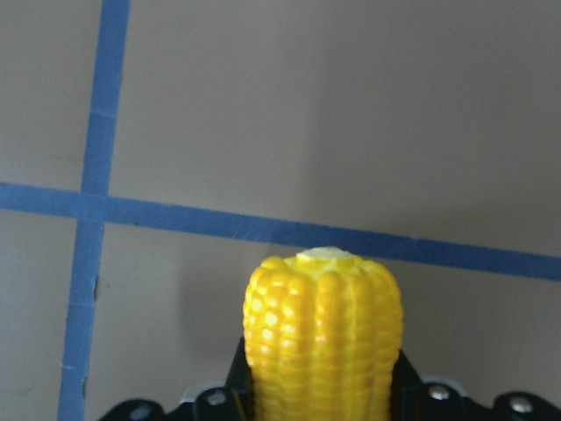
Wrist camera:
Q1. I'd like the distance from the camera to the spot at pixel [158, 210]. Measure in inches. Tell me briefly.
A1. About 6.1 inches.

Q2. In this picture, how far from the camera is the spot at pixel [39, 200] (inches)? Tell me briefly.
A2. 6.0 inches or so.

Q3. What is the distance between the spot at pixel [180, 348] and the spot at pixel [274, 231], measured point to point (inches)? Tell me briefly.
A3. Around 2.4 inches, point to point.

